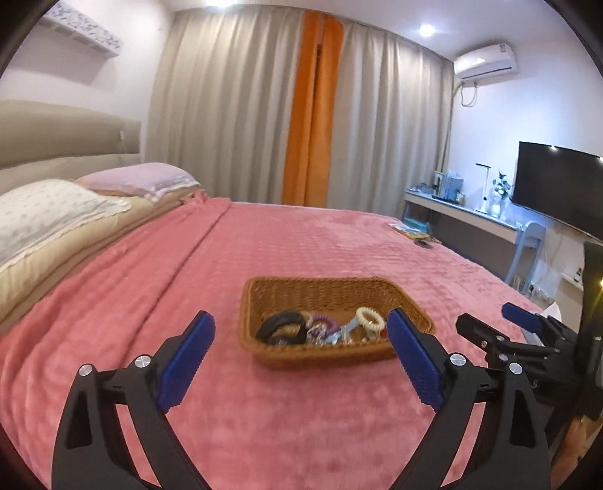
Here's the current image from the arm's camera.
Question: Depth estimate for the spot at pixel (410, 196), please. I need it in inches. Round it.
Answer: 83in

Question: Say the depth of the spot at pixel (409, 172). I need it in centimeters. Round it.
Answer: 213cm

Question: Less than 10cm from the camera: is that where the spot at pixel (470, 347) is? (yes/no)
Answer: No

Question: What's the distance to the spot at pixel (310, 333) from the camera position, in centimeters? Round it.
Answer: 33cm

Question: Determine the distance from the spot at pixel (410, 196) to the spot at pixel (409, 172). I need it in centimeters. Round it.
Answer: 27cm

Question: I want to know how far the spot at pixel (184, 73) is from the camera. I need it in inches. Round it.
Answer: 60in

